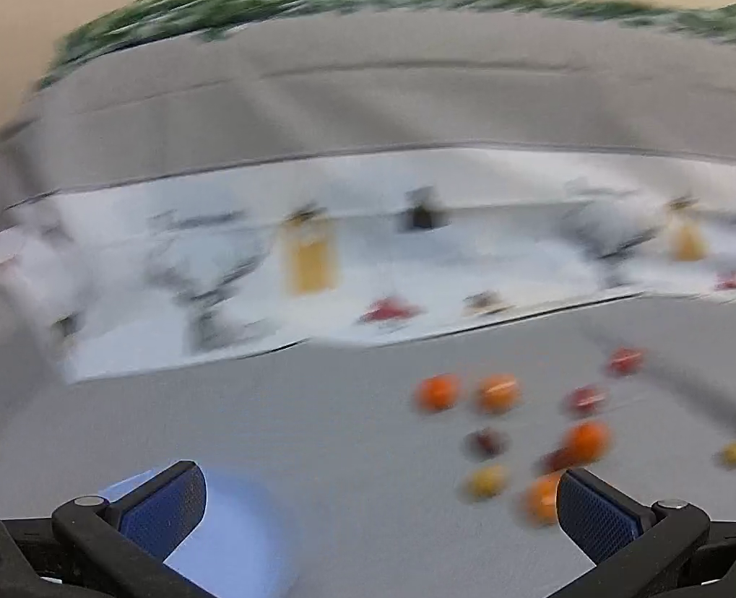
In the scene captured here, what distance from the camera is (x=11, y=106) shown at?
33.23 inches

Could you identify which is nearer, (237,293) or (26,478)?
(26,478)

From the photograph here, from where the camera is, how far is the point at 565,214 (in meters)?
0.768

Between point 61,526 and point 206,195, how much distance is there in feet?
2.368

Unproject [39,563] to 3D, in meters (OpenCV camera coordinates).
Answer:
(-0.058, 0.045, 0.074)

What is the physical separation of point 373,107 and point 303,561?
0.595 meters

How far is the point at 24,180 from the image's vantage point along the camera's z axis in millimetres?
719

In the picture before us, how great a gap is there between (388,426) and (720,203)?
2.278 feet

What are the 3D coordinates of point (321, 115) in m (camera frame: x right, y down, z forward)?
(-0.067, -0.259, 0.734)

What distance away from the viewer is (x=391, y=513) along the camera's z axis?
413 mm

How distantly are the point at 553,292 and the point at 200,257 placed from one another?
50.9 cm

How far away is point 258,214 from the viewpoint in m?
0.759

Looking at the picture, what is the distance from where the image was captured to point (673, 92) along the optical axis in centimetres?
74.4

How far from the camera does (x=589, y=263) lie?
0.780m

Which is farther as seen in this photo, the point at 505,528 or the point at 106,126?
the point at 106,126

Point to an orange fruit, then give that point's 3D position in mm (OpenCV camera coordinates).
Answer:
(539, 499), at (138, 159, 396)

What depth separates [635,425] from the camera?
1.584 ft

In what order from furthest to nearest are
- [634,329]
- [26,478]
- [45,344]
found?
1. [634,329]
2. [45,344]
3. [26,478]
